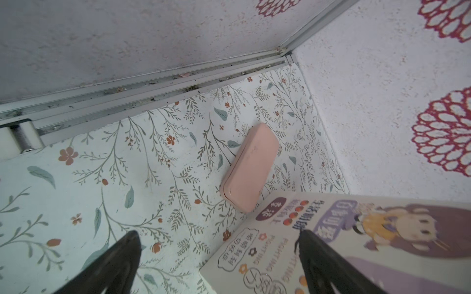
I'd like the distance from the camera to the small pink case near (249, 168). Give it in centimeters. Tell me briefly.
29.6 cm.
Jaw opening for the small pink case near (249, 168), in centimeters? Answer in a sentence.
I'd say 7.4 cm.
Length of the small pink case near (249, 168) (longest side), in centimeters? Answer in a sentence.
I'd guess 16.3 cm.
